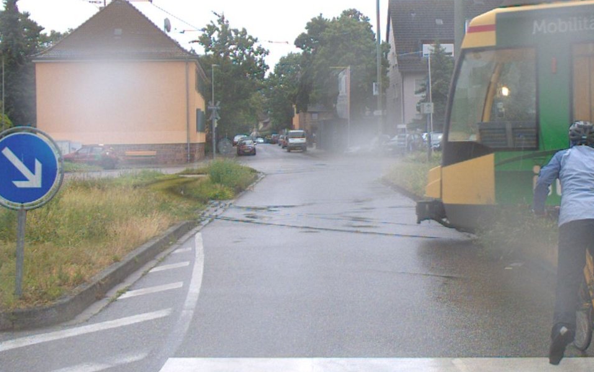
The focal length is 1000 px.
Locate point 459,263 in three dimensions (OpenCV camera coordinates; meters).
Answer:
(1.85, 0.85, 11.40)

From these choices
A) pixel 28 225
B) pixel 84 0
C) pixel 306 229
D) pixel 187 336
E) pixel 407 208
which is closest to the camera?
pixel 187 336

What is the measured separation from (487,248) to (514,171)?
3.53ft

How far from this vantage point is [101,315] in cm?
876

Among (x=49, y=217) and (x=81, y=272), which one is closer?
(x=81, y=272)

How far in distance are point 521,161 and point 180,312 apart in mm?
5441

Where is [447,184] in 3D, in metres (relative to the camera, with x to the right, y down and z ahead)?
(1.99, -0.02, 13.16)

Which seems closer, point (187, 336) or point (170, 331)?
point (187, 336)

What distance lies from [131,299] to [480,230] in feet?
15.7

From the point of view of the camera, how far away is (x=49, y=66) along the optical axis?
66702mm

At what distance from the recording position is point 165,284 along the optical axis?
10.5m

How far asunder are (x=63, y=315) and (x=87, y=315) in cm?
25

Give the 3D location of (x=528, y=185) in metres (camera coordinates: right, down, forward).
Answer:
(2.89, -0.01, 12.39)

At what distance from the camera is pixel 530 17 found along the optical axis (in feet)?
40.4

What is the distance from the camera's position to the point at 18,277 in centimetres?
1018

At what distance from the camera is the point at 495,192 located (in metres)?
12.7

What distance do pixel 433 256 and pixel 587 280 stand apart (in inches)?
231

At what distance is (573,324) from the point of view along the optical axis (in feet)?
20.6

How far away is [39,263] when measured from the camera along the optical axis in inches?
423

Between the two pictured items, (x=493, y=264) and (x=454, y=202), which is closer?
(x=493, y=264)

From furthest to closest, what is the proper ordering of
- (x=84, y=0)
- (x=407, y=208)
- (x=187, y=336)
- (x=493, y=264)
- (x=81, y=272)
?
(x=407, y=208)
(x=493, y=264)
(x=81, y=272)
(x=84, y=0)
(x=187, y=336)

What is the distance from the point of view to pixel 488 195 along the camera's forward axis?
41.8 feet

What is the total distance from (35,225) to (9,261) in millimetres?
2372
